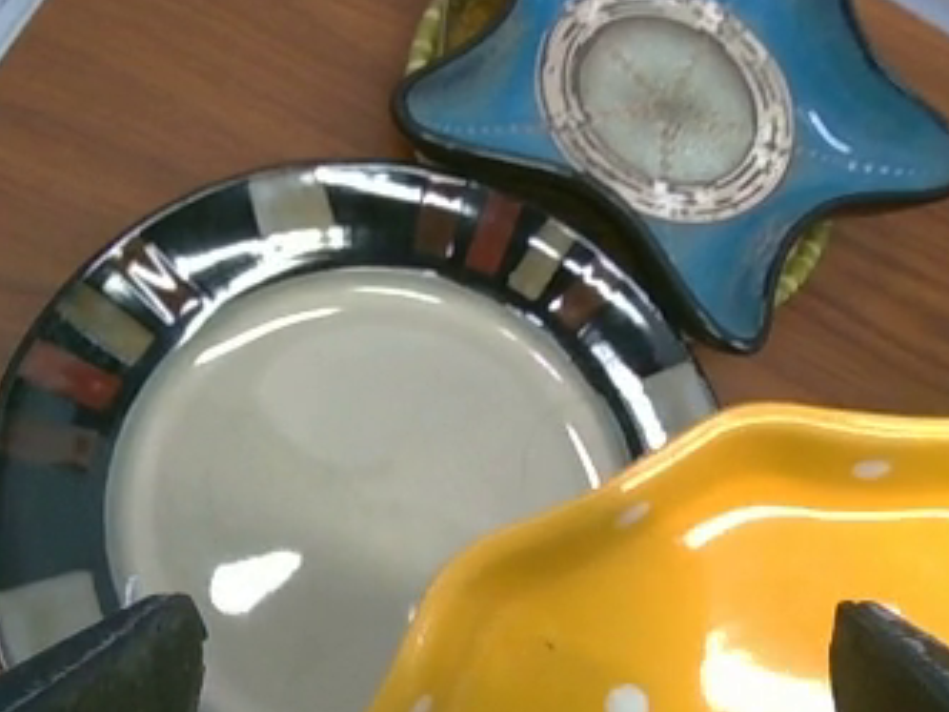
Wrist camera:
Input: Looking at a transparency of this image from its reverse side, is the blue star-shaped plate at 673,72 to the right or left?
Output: left
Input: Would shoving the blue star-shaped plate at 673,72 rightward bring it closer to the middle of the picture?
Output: no
